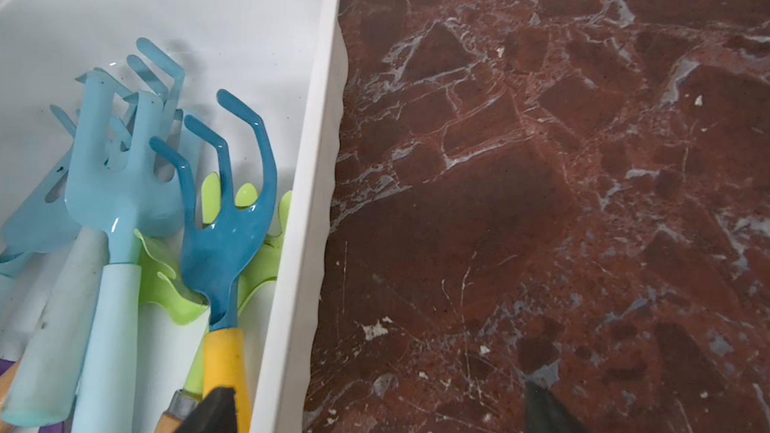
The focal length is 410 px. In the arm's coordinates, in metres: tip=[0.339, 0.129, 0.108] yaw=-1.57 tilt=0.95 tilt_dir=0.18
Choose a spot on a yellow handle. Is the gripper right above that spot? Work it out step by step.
Yellow handle: at (225, 374)
Spot straight below the gripper: (432, 399)
Error right in the image: about -0.086 m
Error up in the image: about 0.008 m
Image right, in the arm's axes = (cos(yaw), sin(yaw)) = (cos(-1.57), sin(-1.57)) = (0.001, -1.000)
Image up, in the arm's axes = (-sin(yaw), cos(yaw)) = (1.000, 0.001)
Move = error right * image right + error up * image up = -0.086 * (0.001, -1.000) + 0.008 * (1.000, 0.001) = (0.008, 0.086) m
Goal = tip + move = (0.339, 0.129) + (0.008, 0.086) = (0.347, 0.215) m
Distance to move = sqrt(0.008^2 + 0.086^2) = 0.086 m
Lined up (within 0.02 m)? 0.086 >= 0.02, so no
